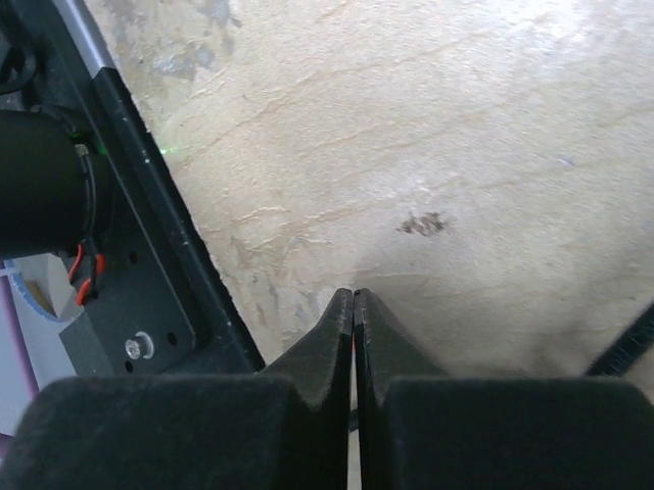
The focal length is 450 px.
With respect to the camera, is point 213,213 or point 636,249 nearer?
point 636,249

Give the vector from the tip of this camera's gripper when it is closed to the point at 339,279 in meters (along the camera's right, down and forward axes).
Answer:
(-0.004, -0.016, 0.010)

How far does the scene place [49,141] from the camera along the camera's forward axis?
189 millimetres

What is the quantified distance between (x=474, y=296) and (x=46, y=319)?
0.253 meters

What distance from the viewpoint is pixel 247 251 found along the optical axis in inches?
7.12

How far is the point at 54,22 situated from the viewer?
0.694ft

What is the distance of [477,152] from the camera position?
124 millimetres

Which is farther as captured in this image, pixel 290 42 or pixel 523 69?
pixel 290 42

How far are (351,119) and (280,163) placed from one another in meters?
0.033

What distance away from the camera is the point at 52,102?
214 mm

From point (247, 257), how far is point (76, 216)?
7.9cm

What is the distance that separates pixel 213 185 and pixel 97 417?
160mm

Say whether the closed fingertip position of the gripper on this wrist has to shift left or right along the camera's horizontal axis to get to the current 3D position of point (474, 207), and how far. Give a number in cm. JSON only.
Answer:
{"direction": "right", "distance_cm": 3.4}

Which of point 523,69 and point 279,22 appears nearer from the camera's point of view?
point 523,69

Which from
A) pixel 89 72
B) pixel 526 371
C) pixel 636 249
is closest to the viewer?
pixel 636 249

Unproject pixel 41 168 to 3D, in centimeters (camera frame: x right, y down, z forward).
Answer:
(-11.3, -3.0, 18.3)

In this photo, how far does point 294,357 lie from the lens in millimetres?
88

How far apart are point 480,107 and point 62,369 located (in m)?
0.273

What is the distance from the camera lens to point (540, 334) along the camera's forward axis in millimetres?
122

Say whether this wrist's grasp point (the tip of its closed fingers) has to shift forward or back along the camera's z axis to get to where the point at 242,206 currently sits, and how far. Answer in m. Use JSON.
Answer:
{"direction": "forward", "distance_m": 0.030}

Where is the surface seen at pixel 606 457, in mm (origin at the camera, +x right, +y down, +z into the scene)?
(19, 14, 28)

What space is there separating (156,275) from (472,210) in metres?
0.134

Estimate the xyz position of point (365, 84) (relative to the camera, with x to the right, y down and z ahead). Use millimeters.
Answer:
(12, -51, 140)

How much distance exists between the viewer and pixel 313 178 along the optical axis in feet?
0.515

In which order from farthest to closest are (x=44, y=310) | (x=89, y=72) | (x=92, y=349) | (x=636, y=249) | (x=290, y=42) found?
(x=44, y=310) > (x=92, y=349) > (x=89, y=72) > (x=290, y=42) > (x=636, y=249)

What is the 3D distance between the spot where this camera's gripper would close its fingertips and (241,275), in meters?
0.060

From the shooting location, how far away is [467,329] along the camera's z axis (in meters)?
0.134
